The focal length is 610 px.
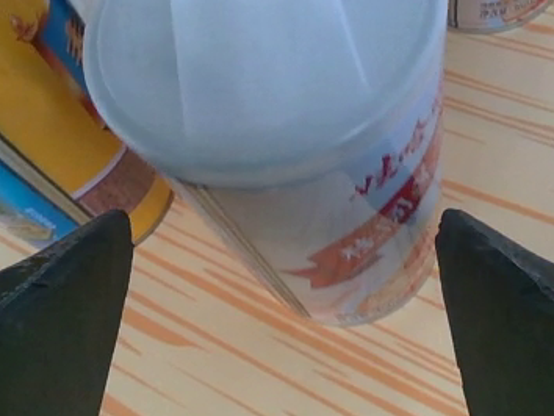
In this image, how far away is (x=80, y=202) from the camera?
18.7 cm

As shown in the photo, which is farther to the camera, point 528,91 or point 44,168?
point 528,91

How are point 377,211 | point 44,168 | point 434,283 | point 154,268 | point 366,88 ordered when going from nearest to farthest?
point 366,88 < point 377,211 < point 44,168 < point 434,283 < point 154,268

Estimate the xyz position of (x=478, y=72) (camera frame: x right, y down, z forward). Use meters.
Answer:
(0.075, -0.051, 0.223)

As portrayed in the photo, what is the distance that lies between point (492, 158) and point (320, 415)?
0.102 meters

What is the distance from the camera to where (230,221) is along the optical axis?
11.7cm

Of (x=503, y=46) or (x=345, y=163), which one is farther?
(x=503, y=46)

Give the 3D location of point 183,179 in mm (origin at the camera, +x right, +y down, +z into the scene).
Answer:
(-15, -5, 102)

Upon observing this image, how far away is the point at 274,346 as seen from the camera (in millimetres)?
201

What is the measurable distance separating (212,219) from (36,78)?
59 mm

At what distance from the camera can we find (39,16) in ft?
0.449

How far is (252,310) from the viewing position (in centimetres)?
20.8

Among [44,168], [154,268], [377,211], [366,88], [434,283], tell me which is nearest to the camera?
[366,88]

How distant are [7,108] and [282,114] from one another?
3.19 inches

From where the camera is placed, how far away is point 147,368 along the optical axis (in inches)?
8.13

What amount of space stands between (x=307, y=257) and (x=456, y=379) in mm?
81

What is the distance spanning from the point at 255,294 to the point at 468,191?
0.262 ft

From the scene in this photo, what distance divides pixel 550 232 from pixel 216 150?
139mm

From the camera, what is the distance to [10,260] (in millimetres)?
233

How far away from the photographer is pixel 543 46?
221 millimetres

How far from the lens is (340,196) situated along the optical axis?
0.107 m

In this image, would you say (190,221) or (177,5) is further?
(190,221)

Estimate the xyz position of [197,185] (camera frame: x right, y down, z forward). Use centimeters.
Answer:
(-1.3, -0.4, 10.2)
